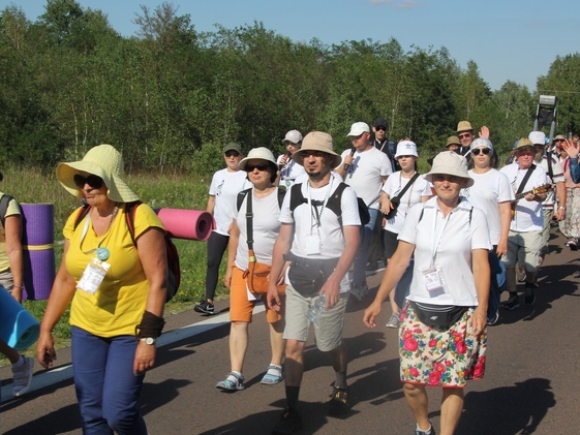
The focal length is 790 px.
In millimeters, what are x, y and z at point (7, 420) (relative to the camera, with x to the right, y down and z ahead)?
(-1923, 1381, 5396)

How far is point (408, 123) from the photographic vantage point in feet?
143

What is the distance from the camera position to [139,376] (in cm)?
391

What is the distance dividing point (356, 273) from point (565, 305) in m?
2.68

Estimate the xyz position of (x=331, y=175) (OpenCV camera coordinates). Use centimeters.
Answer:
(29, -30, 558)

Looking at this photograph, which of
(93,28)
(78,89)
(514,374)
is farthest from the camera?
(93,28)

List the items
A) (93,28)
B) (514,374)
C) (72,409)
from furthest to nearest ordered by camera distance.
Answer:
(93,28)
(514,374)
(72,409)

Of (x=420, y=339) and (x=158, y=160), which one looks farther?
(x=158, y=160)

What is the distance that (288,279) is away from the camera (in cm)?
541

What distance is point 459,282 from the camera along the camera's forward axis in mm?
4514

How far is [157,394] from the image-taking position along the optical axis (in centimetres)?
600

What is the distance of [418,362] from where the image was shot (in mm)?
4525

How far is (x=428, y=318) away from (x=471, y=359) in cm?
34

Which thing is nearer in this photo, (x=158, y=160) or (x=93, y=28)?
(x=158, y=160)

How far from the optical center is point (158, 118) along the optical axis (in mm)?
31236

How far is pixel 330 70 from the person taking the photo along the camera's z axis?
164ft

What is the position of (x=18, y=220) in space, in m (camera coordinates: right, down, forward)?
(-1.98, 0.02, 5.77)

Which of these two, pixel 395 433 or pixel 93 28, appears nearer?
pixel 395 433

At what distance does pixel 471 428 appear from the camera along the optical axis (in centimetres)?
540

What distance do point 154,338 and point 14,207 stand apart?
244 centimetres

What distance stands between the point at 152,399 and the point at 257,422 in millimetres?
920

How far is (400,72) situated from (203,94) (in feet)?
44.7

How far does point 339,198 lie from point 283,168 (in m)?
6.12
